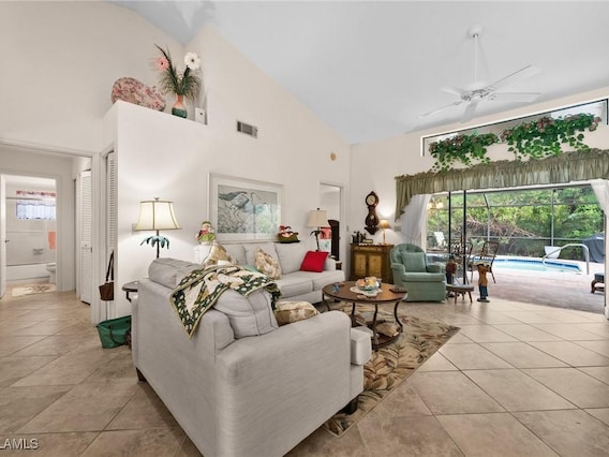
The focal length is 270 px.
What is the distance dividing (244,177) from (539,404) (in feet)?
13.4

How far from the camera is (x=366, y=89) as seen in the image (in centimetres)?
435

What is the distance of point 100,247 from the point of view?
11.2 ft

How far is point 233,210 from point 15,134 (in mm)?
2430

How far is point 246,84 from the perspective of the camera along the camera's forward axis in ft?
14.2

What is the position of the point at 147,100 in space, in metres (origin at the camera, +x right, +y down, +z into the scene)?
(-1.95, -1.60, 3.40)

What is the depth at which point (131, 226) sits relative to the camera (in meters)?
3.15

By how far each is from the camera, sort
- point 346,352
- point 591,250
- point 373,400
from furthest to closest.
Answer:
point 591,250 → point 373,400 → point 346,352

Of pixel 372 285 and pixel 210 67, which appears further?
pixel 210 67

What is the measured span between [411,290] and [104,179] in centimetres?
461

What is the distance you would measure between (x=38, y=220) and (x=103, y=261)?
18.1 feet

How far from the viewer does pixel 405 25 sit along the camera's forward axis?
3110mm

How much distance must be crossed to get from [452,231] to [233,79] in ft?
15.9

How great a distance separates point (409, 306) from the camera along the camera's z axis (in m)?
4.21

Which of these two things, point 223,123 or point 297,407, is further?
point 223,123

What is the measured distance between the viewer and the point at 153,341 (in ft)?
5.80

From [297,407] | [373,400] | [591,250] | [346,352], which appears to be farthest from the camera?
[591,250]

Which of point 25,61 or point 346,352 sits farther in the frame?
point 25,61

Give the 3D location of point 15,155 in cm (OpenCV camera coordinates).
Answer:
(-454, -116, 433)

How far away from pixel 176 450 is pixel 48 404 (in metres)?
1.10

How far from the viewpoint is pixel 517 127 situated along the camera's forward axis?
417cm

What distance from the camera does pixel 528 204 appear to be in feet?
22.3

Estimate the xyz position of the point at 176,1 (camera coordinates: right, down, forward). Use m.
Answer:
(-1.60, -2.84, 3.42)
